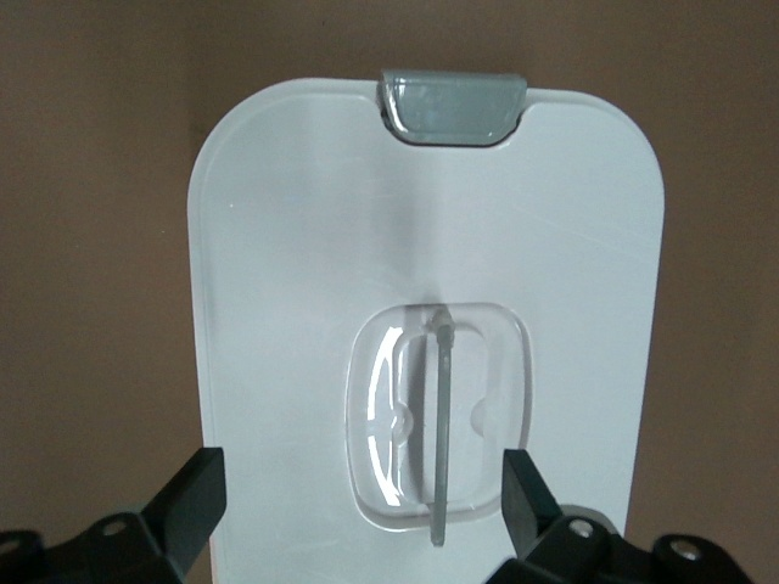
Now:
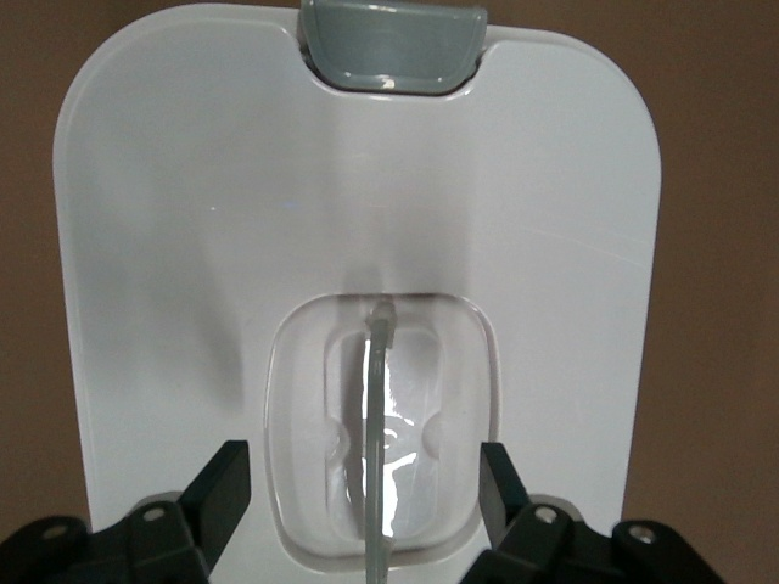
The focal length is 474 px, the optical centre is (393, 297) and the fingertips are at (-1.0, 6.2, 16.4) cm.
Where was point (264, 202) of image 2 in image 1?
[350, 234]
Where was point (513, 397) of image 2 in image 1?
[543, 385]
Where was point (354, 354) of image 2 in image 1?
[418, 352]
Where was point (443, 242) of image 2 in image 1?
[489, 261]
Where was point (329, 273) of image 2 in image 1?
[398, 288]
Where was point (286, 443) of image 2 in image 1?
[362, 424]
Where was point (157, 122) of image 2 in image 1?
[270, 174]
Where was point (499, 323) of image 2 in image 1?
[533, 326]
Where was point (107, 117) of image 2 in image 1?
[232, 174]
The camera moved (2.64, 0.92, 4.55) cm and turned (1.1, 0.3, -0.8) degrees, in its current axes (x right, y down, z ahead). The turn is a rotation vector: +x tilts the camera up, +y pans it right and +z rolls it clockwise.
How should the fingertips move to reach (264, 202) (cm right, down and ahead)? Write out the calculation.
In image 1: (350, 234)
Lens distortion: small
With the camera's turn undone = (350, 234) rotated by (-1.1, -0.3, 0.8) degrees = (348, 243)
Shift in x = 348 − 264 = 84 px
Pixels from centre = 348 − 393 = -45 px
Depth = (focal length × move right − pixels from centre × move ahead) / shift = (474 × 2.64 − (-45) × 4.55) / 84 = (1251.36 − (-204.75)) / 84 = 1456.11 / 84 = 17.3 cm
Right of the camera = (x − centre x) × depth / focal length = (264 − 393) × 17.3 / 474 = -4.7 cm
Down from the camera = (y − centre y) × depth / focal length = (202 − 297) × 17.3 / 474 = -3.5 cm
Offset = (right, down, depth) − fingertips = (-4.7, -3.5, 17.3) − (-1.0, 6.2, 16.4) = (-3.7, -9.7, 0.9) cm
Would the fingertips close on that exact spot? no
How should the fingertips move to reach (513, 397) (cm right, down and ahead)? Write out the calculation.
In image 1: (543, 385)
Lens distortion: small
With the camera's turn undone = (543, 385) rotated by (-1.1, -0.3, 0.8) degrees = (540, 396)
Shift in x = 540 − 513 = 27 px
Pixels from centre = 540 − 393 = 147 px
Depth = (focal length × move right − pixels from centre × move ahead) / shift = (474 × 2.64 − 147 × 4.55) / 27 = (1251.36 − 668.85) / 27 = 582.51 / 27 = 21.6 cm
Right of the camera = (x − centre x) × depth / focal length = (513 − 393) × 21.6 / 474 = 5.5 cm
Down from the camera = (y − centre y) × depth / focal length = (397 − 297) × 21.6 / 474 = 4.6 cm
Offset = (right, down, depth) − fingertips = (5.5, 4.6, 21.6) − (-1.0, 6.2, 16.4) = (6.5, -1.6, 5.2) cm
Would the fingertips close on that exact spot? no
